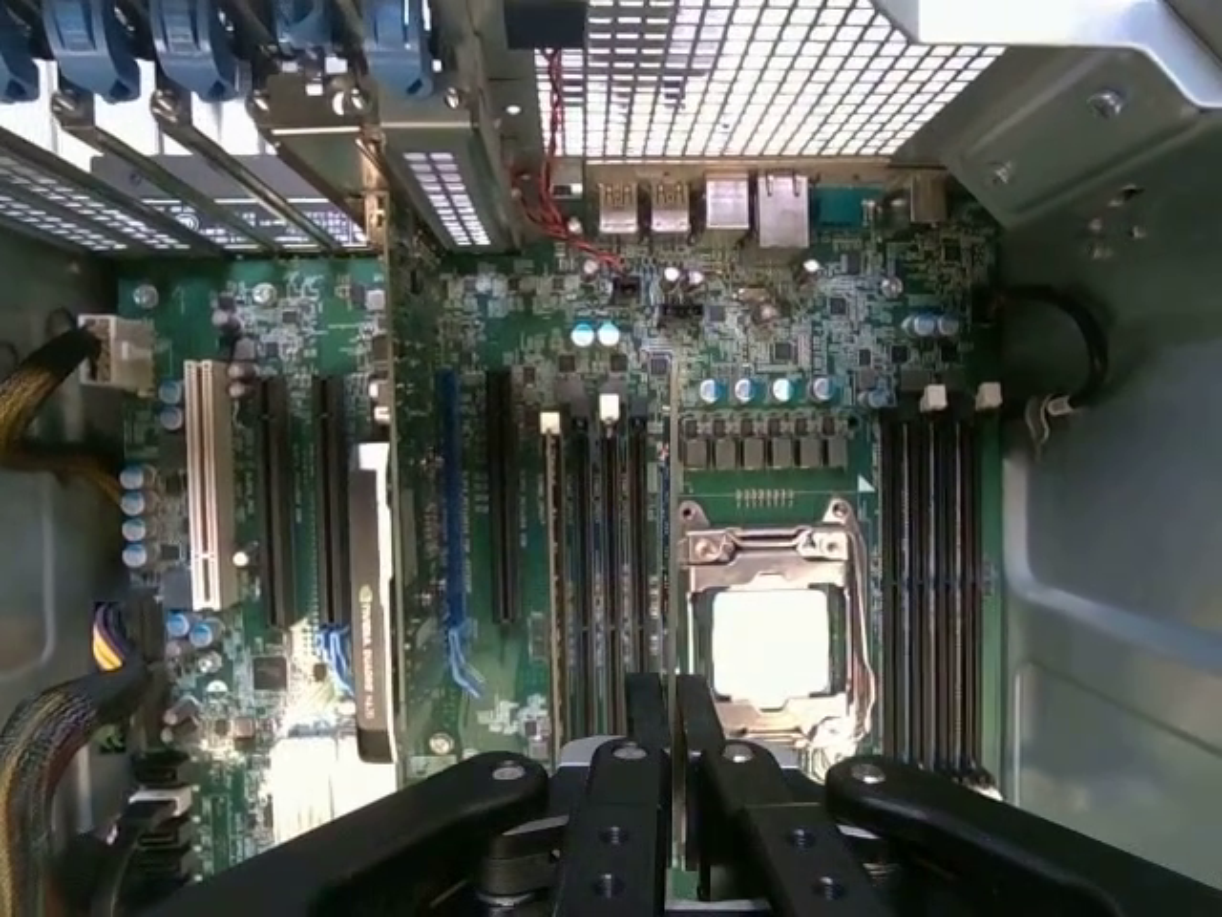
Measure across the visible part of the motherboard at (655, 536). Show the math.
True span ≈ 32.0 cm
Endpoints: (133, 571), (998, 514)
Span in pixels = sqrt((998 - 133)^2 + (571 - 514)^2) = 867 px
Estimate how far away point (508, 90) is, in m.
0.18
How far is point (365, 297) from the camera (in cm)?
27.1
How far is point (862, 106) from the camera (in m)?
0.20
